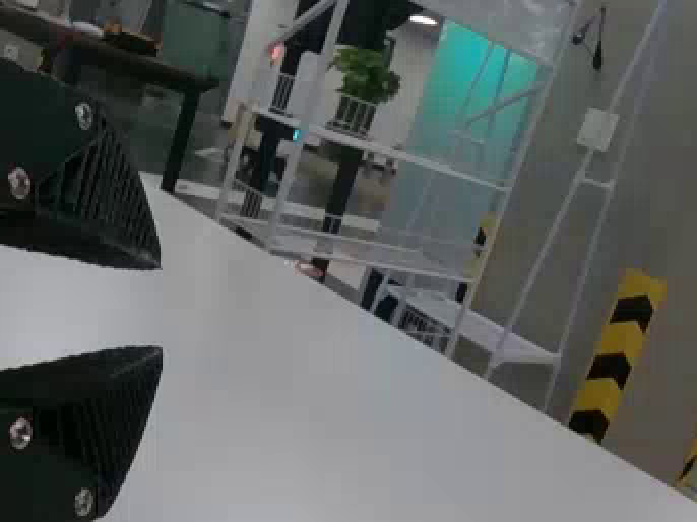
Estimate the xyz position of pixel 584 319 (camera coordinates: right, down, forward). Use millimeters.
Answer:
(729, 183, 2417)

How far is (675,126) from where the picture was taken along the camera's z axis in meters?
2.256

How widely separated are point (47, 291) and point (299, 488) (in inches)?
11.39

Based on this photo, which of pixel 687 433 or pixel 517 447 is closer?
pixel 517 447

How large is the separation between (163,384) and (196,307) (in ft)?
0.576

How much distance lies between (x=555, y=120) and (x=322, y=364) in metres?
2.134

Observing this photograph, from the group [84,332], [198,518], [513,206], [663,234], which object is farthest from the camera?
[513,206]

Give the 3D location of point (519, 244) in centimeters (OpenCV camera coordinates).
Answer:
(57.1, -5.4, 264.5)

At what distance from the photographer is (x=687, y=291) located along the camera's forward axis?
242.1cm

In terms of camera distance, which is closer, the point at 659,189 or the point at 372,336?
the point at 372,336

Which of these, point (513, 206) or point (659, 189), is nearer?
point (659, 189)

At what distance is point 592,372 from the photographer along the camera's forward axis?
7.811ft

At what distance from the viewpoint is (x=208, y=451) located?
43.6 cm

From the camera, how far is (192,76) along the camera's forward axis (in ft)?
7.305

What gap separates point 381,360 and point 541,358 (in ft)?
5.822

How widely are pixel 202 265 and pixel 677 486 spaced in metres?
2.647

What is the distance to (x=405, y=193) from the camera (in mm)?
3115

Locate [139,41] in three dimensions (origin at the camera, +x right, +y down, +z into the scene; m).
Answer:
(-0.518, -0.548, 2.094)

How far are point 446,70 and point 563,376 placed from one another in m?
1.352

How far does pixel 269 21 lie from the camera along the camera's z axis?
700.9 cm

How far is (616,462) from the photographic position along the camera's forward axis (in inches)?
23.02

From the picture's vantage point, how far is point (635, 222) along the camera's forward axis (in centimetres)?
232.7

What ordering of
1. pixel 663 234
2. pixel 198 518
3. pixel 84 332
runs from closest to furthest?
pixel 198 518 < pixel 84 332 < pixel 663 234
